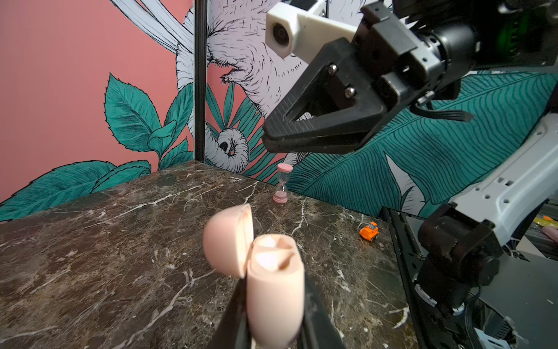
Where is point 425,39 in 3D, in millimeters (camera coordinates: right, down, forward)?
(122, -96, 156)

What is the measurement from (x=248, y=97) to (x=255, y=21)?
0.726ft

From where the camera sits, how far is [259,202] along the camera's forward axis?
21.82 inches

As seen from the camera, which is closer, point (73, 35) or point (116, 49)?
point (73, 35)

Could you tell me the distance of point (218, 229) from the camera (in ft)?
0.238

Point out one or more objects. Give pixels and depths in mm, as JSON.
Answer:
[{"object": "hourglass", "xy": [282, 183], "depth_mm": 566}, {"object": "open pink charging case", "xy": [275, 287], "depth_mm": 62}]

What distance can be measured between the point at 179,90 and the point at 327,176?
0.598 metres

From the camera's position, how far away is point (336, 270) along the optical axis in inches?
14.65

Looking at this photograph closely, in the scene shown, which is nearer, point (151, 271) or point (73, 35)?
point (151, 271)

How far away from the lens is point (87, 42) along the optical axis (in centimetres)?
45.0

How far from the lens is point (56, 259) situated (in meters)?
0.313

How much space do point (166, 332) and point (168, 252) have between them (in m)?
0.134

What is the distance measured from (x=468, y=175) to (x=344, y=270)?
0.454 metres

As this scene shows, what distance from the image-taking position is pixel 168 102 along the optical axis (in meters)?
0.675

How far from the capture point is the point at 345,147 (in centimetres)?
16.3

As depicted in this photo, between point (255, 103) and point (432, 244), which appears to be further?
point (255, 103)

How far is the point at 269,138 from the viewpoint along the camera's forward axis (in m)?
0.139

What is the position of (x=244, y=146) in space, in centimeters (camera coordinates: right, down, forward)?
(-11.4, -8.0, 77.3)
